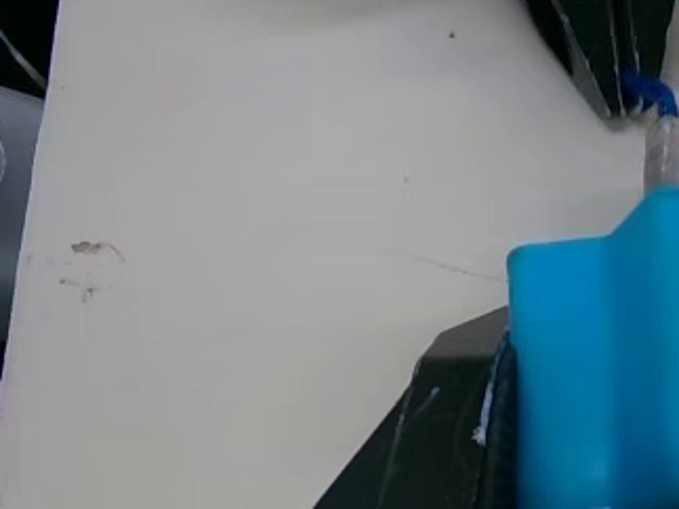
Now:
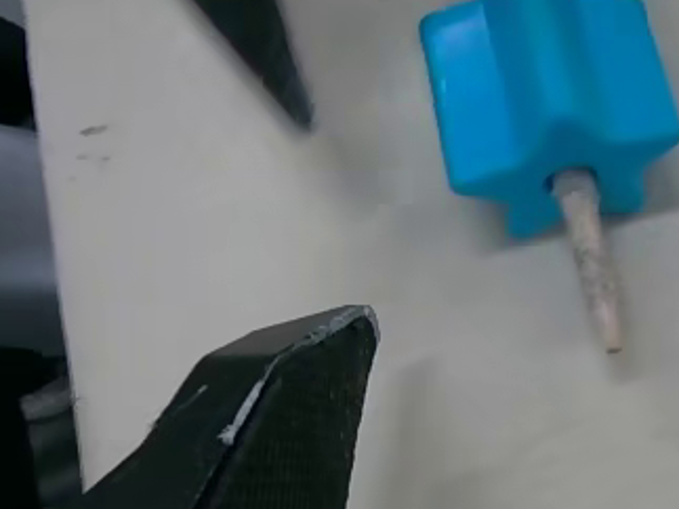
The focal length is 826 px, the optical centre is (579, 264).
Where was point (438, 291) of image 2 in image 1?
hidden
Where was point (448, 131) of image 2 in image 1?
moved
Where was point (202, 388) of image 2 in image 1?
on the gripper
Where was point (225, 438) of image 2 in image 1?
on the gripper
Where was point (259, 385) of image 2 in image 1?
on the gripper
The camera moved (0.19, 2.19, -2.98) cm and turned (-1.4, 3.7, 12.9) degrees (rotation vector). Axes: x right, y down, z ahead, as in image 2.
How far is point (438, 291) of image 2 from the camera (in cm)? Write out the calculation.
In image 1: hidden, so can't triangulate
Estimated depth ≈ 12.6 cm
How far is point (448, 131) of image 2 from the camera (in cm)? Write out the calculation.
In image 1: it moved, so can't triangulate
Estimated depth ≈ 12.0 cm
